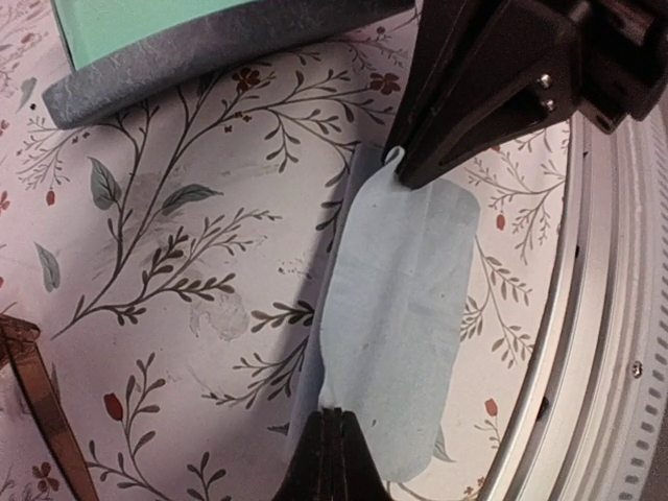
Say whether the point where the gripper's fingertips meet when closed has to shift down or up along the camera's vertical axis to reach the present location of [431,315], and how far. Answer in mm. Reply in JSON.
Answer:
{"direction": "up", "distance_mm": 23}

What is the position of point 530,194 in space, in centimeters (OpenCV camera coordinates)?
(10.7, -2.7, 16.9)

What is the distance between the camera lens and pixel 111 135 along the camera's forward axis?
14.6cm

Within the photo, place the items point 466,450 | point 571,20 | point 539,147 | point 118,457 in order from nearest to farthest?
point 571,20 < point 118,457 < point 466,450 < point 539,147

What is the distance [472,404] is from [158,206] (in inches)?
6.20

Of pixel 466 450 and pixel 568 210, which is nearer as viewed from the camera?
pixel 466 450

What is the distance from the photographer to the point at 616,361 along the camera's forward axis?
146 mm

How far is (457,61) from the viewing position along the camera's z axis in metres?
0.101

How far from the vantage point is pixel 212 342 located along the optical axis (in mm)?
126

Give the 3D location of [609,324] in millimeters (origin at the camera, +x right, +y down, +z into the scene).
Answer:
(154, 44, 153)

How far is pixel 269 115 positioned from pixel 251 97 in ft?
0.049

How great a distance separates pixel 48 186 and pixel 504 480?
0.253m

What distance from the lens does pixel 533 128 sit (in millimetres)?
119

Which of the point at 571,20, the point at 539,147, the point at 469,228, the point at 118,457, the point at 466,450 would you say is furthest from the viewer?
the point at 539,147

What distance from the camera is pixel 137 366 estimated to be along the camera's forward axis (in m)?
0.118

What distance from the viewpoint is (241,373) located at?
12.4cm

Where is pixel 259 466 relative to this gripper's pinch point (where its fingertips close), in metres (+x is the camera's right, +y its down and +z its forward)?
(-0.027, 0.031, 0.020)

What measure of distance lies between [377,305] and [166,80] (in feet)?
0.370

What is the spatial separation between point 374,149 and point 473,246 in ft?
0.211

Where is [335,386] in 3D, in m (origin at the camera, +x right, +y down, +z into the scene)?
(0.002, 0.049, 0.118)

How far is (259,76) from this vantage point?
167 millimetres

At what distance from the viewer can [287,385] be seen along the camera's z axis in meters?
0.125

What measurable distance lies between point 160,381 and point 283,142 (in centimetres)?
11.4

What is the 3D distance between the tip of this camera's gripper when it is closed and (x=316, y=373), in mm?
35

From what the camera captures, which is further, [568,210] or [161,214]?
[568,210]

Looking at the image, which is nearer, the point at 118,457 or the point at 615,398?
the point at 118,457

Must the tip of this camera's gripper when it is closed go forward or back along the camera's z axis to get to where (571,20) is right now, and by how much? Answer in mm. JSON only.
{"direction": "back", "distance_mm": 28}
